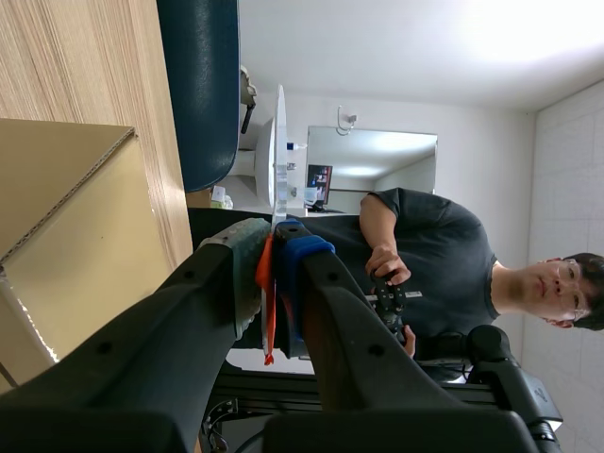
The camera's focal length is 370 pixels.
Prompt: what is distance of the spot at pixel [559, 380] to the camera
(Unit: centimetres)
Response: 209.0

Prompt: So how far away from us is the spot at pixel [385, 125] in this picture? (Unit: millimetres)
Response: 2440

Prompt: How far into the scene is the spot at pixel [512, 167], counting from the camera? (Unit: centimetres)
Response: 240.6

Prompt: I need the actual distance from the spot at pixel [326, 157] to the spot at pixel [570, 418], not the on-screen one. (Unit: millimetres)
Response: 2153

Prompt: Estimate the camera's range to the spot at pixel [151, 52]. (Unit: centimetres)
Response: 41.2

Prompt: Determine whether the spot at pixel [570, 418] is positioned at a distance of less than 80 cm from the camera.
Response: No

